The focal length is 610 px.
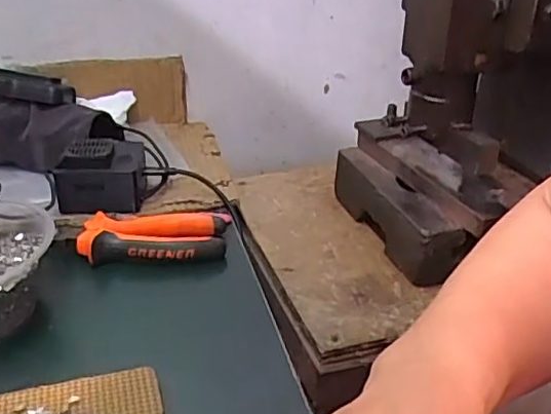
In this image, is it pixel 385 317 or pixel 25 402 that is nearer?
pixel 25 402

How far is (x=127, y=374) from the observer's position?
37.4cm

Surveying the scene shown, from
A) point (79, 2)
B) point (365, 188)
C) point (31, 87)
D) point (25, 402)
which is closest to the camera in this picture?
point (25, 402)

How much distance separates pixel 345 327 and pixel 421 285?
0.085m

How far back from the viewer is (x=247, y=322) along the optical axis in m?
0.564

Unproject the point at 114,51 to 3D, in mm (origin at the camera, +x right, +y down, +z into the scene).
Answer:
(-195, -187, 722)

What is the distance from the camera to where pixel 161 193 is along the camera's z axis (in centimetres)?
59.0

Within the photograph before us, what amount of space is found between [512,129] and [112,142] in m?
0.373

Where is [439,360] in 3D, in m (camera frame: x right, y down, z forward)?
(0.073, 0.069, 0.275)

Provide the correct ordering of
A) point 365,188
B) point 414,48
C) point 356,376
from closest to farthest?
point 356,376, point 414,48, point 365,188

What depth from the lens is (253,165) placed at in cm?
84.0

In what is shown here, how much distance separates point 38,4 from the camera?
2.312ft

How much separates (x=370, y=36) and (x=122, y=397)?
572mm

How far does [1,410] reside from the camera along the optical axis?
34.8cm

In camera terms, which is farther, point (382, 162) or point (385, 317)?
point (382, 162)

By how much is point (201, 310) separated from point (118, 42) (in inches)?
13.85

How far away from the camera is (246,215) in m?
0.607

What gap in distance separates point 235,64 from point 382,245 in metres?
0.325

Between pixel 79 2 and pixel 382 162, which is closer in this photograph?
pixel 382 162

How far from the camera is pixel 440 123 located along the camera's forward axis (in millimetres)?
511

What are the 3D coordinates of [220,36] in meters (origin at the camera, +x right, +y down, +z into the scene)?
(-0.070, -0.211, 0.750)

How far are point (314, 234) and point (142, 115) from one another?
0.938 ft

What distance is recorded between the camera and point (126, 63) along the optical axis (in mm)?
724
